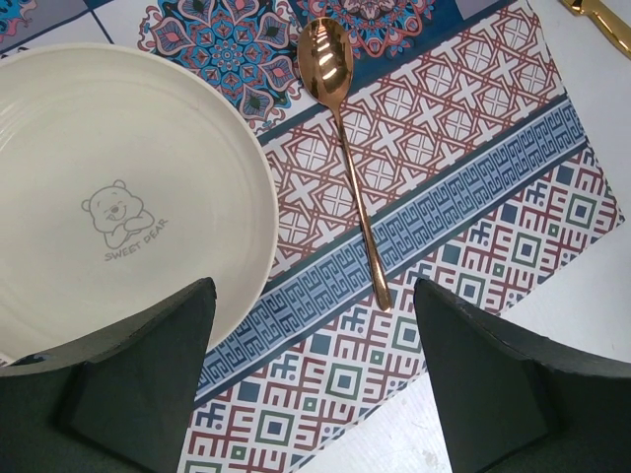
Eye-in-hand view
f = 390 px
The point at (299, 275) is at a depth of 285 millimeters.
Checking the point at (245, 418) against the point at (496, 452), the one with less depth is the point at (496, 452).
As far as I can tell, the point at (377, 455) is 310 millimeters from the camera.
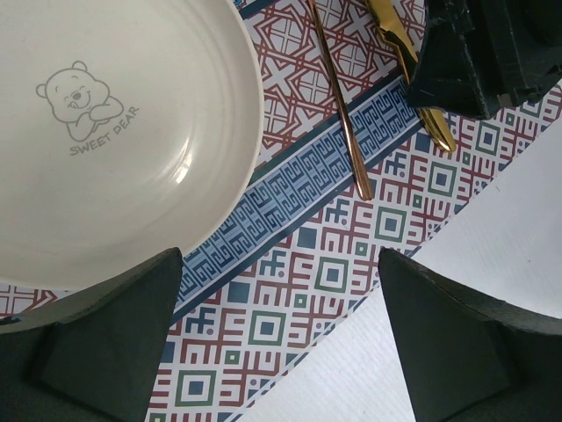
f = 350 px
The point at (133, 315) is at a depth of 102 millimeters.
Checking the point at (357, 158) against the point at (115, 44), the one with less depth is the point at (115, 44).
As far as I can tell, the point at (25, 331) is 62 millimeters from the camera.
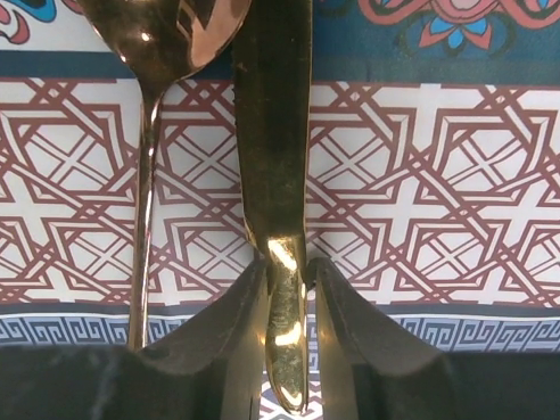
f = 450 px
The point at (266, 224) is at a depth of 131 millimeters.
Checking the point at (309, 359) against the point at (121, 83), the one with less depth is the point at (121, 83).
As far as I can tell, the point at (202, 76) is 111 millimeters from the camera.
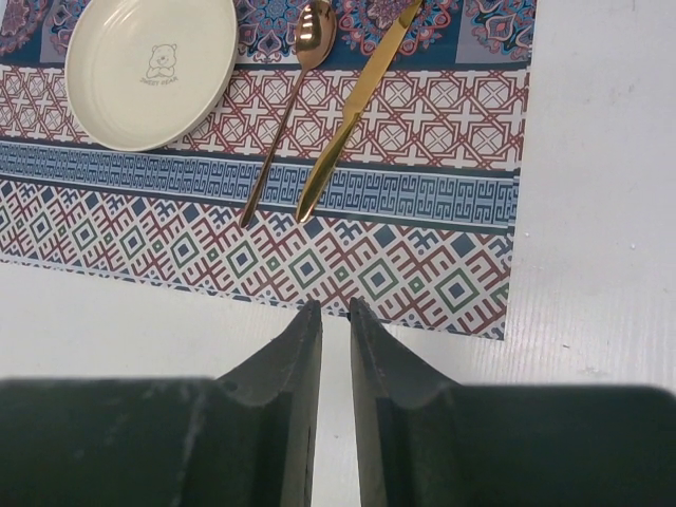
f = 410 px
The point at (171, 318) is at a depth of 385 millimeters.
Checking the point at (457, 149) against the point at (48, 56), the one with less depth is the point at (457, 149).
As far as I can tell, the point at (280, 158) is 372 millimeters from the camera.
